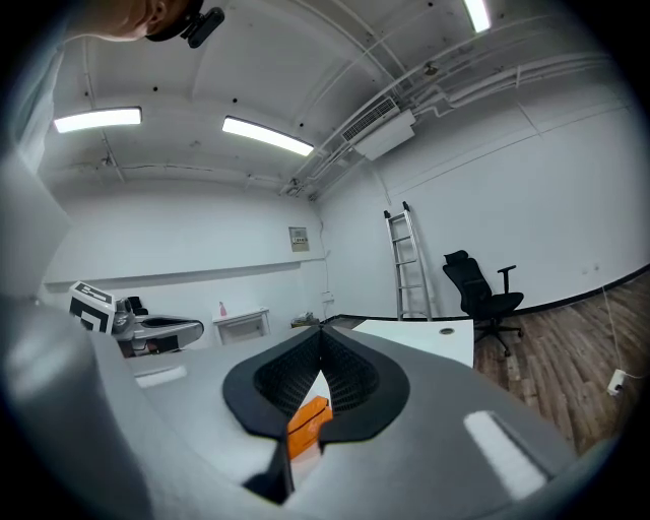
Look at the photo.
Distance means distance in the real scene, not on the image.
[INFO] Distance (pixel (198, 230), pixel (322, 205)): 2.4 meters
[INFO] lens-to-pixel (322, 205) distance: 3.3 meters
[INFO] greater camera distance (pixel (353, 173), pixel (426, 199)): pixel (353, 173)
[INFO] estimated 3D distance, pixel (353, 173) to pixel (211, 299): 3.1 meters
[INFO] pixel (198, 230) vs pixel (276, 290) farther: pixel (276, 290)
